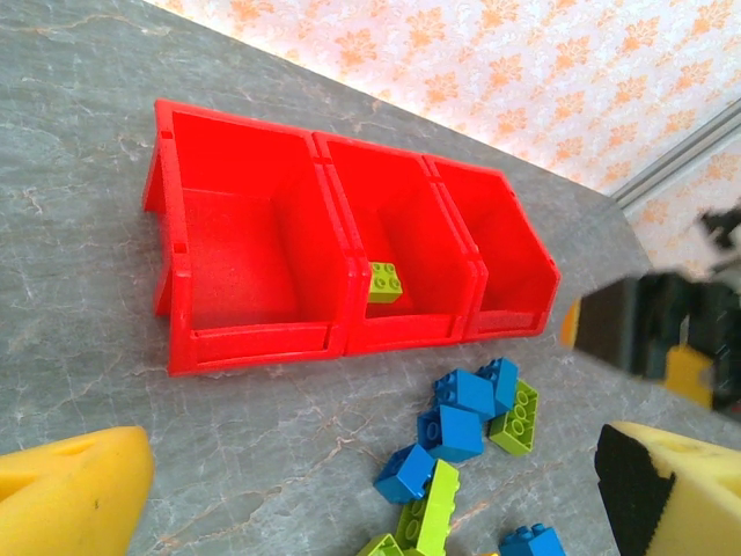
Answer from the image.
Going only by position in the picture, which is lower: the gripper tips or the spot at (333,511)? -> The spot at (333,511)
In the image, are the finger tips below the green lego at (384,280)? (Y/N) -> Y
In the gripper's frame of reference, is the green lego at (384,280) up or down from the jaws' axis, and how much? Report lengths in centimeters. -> Down: 10.4cm
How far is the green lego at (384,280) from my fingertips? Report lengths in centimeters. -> About 30.9cm
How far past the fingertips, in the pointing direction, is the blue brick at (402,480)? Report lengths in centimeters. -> About 14.5cm
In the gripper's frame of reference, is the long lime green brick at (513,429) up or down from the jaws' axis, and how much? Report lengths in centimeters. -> Down: 21.0cm
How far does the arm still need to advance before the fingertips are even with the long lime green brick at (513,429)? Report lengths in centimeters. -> About 22.4cm
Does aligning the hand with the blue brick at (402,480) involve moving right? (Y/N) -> Y
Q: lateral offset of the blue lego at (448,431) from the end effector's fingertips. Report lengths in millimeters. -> Right: 59mm
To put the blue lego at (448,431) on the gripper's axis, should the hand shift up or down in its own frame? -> Down
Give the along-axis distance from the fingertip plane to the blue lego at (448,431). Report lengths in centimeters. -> About 18.9cm
